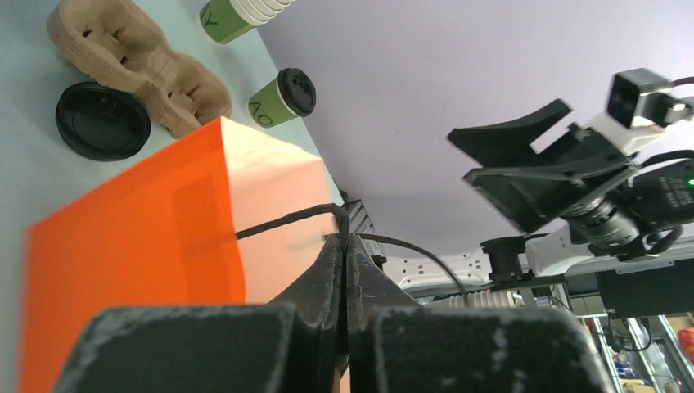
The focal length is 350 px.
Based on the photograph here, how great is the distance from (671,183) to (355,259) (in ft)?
1.150

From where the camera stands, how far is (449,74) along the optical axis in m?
0.736

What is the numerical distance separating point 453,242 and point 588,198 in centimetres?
63.1

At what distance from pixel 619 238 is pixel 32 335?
0.564 meters

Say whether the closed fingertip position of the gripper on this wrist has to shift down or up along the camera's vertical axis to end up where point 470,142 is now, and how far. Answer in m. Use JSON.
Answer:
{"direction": "up", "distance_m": 0.075}

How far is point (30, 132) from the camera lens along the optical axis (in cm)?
36.8

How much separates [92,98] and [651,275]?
114.8 cm

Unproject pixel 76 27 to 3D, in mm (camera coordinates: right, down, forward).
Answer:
(-299, -187, 382)

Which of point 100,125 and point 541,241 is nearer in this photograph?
point 100,125

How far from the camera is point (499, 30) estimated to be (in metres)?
0.671

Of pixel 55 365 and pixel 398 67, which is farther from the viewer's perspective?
pixel 398 67

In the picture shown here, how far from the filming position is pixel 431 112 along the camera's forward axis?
0.781 m

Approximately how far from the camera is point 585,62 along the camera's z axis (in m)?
0.648

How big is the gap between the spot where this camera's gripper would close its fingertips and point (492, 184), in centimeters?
19.4

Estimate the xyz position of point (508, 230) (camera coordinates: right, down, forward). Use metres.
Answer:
(0.385, 0.079, 0.844)

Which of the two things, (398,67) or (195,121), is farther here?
(398,67)

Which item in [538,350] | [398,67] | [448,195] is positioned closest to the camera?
[538,350]

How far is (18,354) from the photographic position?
31.5 centimetres

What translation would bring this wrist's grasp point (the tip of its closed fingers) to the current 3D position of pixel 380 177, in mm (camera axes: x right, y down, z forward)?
(83, -70, 745)

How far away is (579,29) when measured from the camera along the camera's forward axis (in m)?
0.628

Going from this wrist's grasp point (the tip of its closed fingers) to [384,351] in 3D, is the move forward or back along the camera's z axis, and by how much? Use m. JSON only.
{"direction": "back", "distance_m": 0.118}

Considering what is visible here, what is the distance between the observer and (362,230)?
35.73 inches

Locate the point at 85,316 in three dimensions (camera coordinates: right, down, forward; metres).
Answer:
(-0.211, 0.095, 0.279)

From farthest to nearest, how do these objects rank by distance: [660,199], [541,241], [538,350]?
[541,241], [660,199], [538,350]

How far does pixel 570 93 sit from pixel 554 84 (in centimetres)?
3.4

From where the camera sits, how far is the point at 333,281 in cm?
9.2
